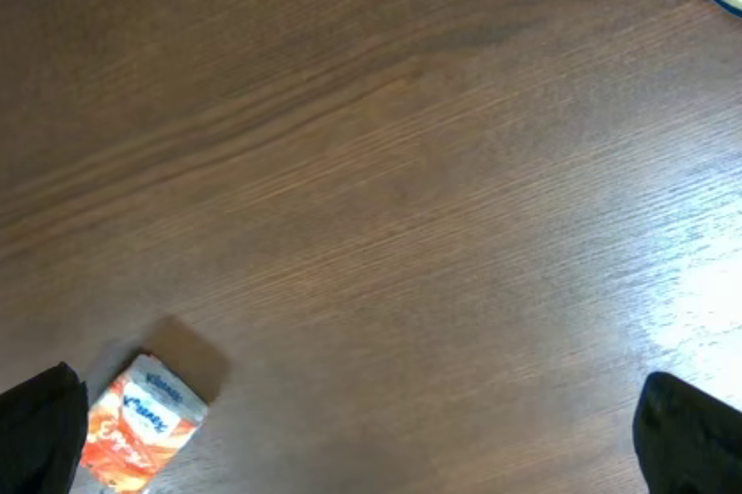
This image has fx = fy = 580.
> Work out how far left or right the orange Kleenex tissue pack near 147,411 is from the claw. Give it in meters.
left by 0.124m
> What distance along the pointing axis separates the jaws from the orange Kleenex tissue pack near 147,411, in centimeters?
17.7cm
